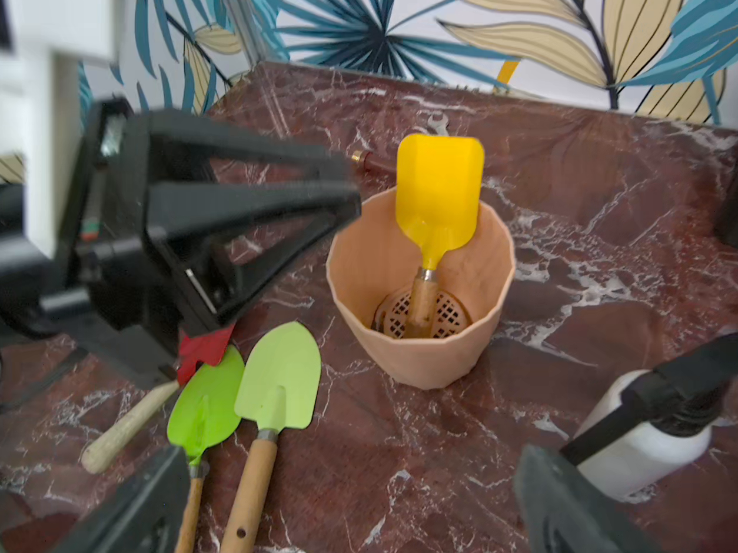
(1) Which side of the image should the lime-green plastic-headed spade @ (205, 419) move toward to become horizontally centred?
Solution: right
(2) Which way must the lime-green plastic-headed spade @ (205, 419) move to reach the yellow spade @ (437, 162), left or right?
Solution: right
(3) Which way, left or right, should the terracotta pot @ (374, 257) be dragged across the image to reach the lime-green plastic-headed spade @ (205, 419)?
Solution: left
